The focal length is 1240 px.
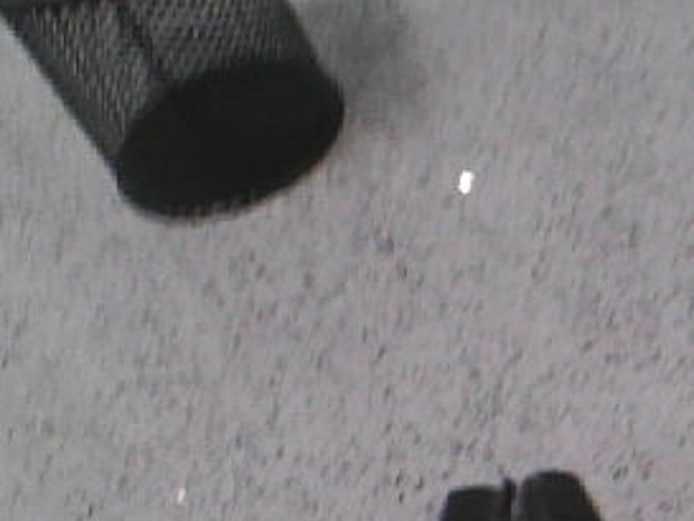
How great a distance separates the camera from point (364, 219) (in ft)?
1.28

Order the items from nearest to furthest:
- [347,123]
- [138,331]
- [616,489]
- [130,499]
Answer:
[616,489]
[130,499]
[138,331]
[347,123]

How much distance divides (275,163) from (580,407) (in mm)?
144

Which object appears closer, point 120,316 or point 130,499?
point 130,499

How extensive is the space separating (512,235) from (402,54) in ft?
0.35

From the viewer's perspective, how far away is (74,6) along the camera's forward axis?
0.35 m

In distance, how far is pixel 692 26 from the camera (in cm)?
40.0

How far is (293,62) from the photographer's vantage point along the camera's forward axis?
410 millimetres

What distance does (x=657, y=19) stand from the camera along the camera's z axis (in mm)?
409

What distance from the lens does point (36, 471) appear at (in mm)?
366

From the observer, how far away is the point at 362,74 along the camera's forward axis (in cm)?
44.2

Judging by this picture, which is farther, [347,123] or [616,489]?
[347,123]

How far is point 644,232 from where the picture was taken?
0.35m

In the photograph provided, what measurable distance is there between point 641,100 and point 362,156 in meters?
0.09

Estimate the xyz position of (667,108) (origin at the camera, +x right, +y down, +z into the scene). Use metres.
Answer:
(0.099, -0.048, 0.378)

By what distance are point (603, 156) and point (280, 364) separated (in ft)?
0.38

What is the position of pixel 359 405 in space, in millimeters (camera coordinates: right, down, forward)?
(4, 39, 342)

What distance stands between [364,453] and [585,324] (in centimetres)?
6.8

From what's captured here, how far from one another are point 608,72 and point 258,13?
0.11 meters

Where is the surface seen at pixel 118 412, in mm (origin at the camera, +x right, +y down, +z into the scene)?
(-64, 43, 371)

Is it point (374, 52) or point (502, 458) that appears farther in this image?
point (374, 52)

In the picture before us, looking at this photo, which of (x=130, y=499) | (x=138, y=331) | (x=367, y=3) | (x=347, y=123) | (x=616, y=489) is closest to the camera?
(x=616, y=489)

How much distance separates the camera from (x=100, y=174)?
0.45 meters
